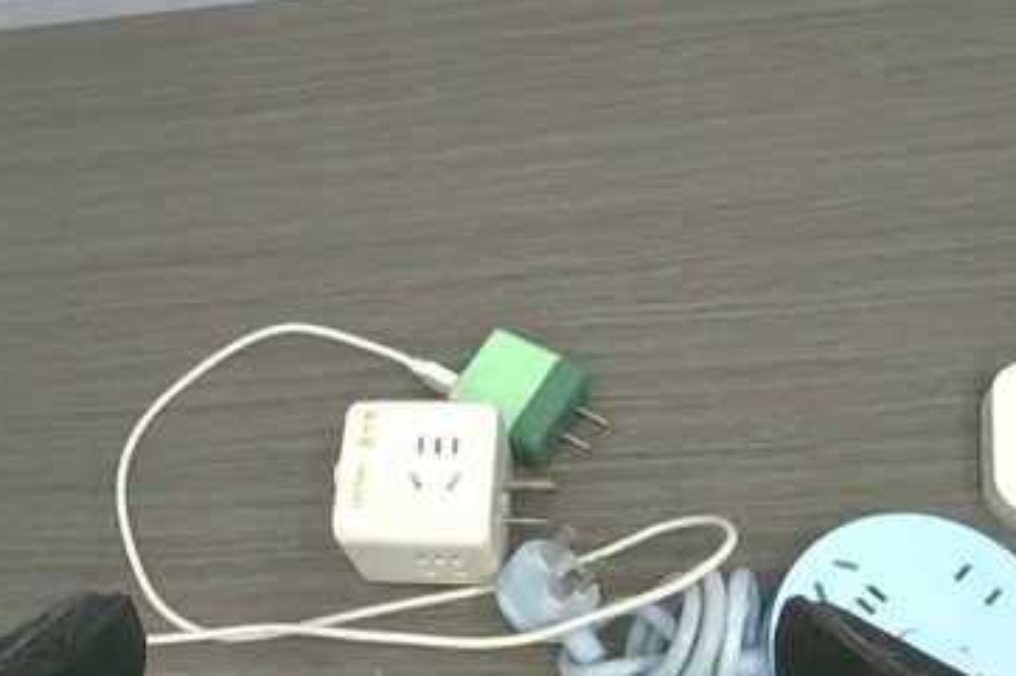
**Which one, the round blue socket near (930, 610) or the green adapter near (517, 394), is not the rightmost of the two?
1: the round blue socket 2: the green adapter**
2: the green adapter

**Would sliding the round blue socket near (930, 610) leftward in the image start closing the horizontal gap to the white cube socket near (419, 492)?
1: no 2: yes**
2: yes

